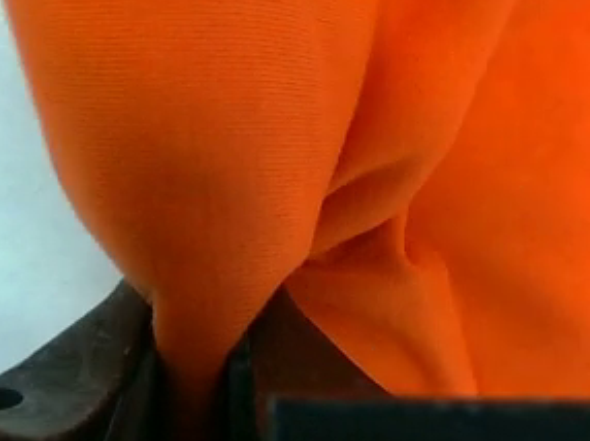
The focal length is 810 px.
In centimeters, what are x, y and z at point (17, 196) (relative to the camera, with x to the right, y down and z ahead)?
(-5.3, -0.5, 15.3)

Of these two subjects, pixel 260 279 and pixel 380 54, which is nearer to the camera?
pixel 260 279

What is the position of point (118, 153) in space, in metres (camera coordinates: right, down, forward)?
(-0.024, -0.009, 0.109)

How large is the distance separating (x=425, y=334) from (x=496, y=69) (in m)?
0.053

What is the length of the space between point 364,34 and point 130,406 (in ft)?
0.272

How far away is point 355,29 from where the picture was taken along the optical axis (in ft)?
0.435

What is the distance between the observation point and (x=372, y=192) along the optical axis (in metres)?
0.146

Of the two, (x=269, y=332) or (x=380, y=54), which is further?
(x=380, y=54)

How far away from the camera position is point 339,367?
0.088 m

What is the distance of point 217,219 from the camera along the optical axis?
11.0 cm

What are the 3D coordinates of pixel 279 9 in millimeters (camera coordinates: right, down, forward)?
(-2, -30, 113)

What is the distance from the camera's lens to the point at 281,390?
80mm

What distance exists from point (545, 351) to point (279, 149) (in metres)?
0.087

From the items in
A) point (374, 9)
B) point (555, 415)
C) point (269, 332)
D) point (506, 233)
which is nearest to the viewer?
point (555, 415)

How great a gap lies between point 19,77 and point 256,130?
5.9 centimetres

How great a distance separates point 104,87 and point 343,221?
5.4 cm

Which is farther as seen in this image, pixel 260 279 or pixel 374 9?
pixel 374 9

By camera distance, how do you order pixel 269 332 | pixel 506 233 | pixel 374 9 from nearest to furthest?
pixel 269 332 → pixel 374 9 → pixel 506 233

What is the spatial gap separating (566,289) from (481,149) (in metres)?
0.034

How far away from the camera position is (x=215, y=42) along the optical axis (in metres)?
0.108

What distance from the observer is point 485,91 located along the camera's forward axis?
0.157m

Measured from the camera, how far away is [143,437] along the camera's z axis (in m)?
0.069

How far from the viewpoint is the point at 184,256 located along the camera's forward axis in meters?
0.109
